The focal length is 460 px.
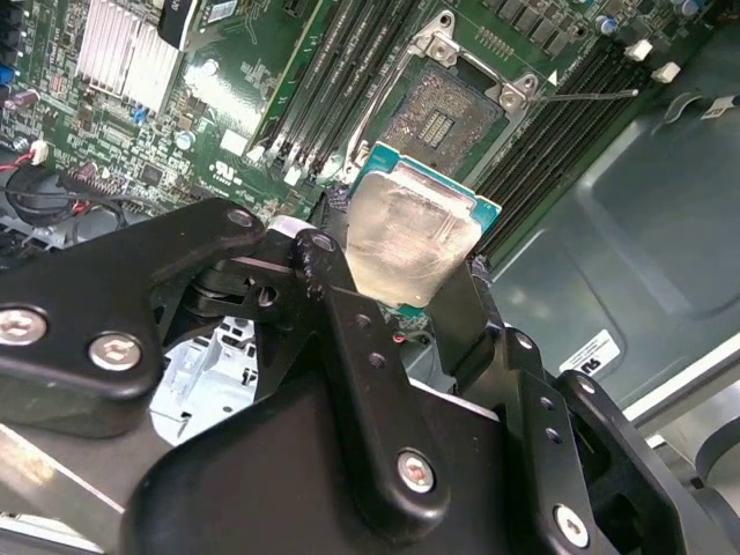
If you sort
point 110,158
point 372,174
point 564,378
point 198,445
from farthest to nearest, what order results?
point 110,158 > point 372,174 > point 564,378 > point 198,445

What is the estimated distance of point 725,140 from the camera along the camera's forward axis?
7.97 inches

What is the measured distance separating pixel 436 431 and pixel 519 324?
20.2cm

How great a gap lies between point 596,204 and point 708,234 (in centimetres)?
7.5

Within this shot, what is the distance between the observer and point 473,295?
138 millimetres

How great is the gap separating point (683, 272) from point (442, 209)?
0.401 feet

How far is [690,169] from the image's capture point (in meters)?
0.21

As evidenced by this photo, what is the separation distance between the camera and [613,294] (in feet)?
0.71

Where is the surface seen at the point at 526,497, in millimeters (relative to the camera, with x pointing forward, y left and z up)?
(70, -24, -34)

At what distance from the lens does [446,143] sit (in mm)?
262

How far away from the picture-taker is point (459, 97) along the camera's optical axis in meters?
0.25

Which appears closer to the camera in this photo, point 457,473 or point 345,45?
point 457,473

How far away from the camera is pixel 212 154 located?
0.27 m

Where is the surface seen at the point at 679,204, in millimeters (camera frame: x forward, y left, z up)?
(209, -143, 33)

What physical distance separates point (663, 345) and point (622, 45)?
0.14m

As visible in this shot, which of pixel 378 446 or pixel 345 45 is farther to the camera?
pixel 345 45

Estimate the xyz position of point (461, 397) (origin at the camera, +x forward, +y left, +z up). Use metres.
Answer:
(0.118, -0.024, -0.031)

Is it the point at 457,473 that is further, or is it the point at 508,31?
the point at 508,31

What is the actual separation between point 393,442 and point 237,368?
21.3cm

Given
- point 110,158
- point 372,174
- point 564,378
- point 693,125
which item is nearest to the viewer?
point 564,378

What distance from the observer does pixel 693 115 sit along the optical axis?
0.23m

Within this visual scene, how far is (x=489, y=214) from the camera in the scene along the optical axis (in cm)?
14.4

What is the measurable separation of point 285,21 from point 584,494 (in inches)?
9.41
